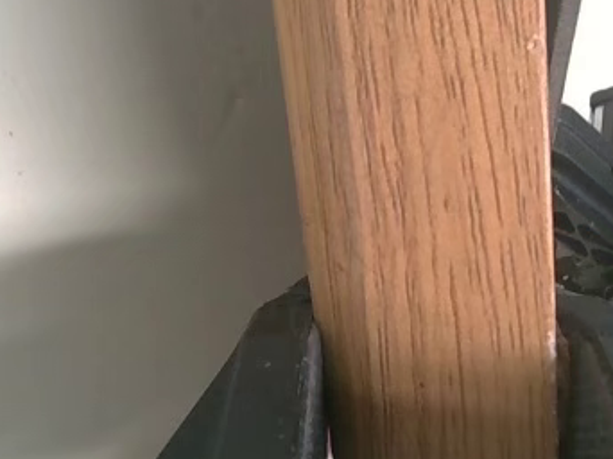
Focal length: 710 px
Prompt: The surface at <58, 433> and the surface at <552, 409>: which is further from the camera?
Response: surface at <58, 433>

Prompt: Compute the depth of the surface at <86, 189> in camera coordinates. Give it in mm. A rough figure will do. Just the number.
Response: 116

Prompt: Tell me how far into the scene the surface at <309, 156> sits, measured from the camera. Give it in mm. A rough figure will do. Just the number.
Response: 76

Prompt: camera to the surface at <493, 106> distance pls
Give it in mm. A rough figure will do. Just the number.
Response: 69

Prompt: What's the 3D distance the surface at <493, 106> to the surface at <210, 425>, in mm? A rough figure will do. Just the number.
Response: 41

Prompt: The surface at <210, 425> — depth, in mm? A rough figure will do. Just the number.
Response: 68

Prompt: Estimate the distance between the camera and the surface at <45, 128>. Give it in mm. A rough figure will do. Just the number.
Response: 112

